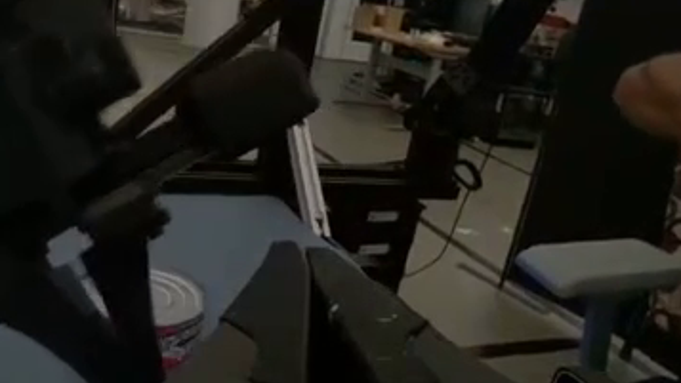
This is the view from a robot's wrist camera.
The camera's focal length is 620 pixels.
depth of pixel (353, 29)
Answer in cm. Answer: 509.5 centimetres
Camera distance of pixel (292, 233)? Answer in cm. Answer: 62.3 centimetres
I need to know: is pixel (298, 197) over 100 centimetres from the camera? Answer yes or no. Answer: no
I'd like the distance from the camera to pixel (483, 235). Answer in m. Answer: 3.338 metres
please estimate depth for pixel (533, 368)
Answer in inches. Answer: 85.9 inches
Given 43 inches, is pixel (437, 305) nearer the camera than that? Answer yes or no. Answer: no
